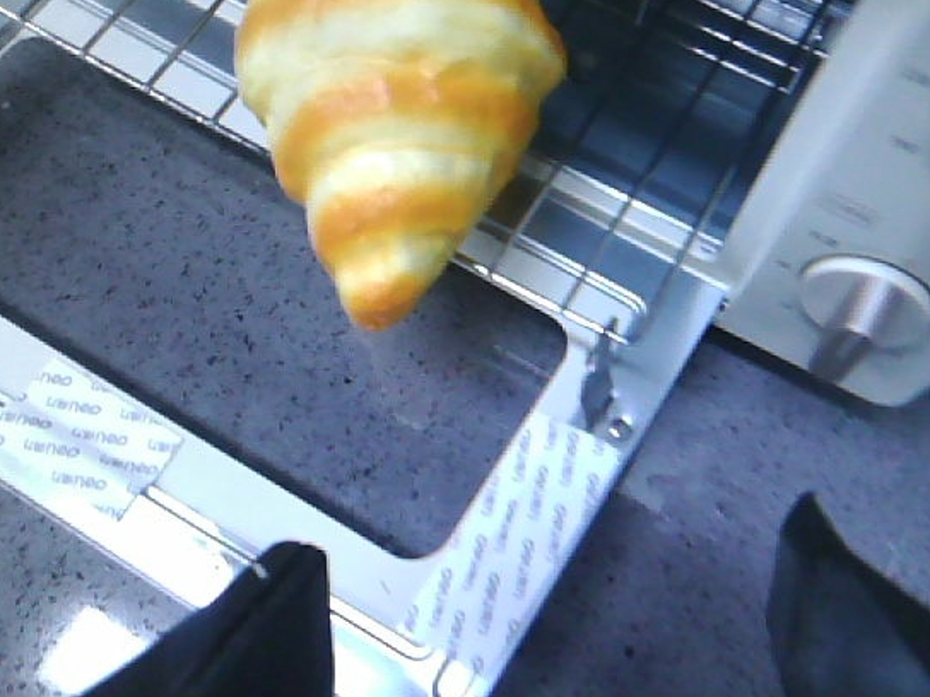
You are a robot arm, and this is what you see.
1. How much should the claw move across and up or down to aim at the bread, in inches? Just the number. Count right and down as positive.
[-1.4, -2.4]
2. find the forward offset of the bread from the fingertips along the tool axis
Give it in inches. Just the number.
4.2
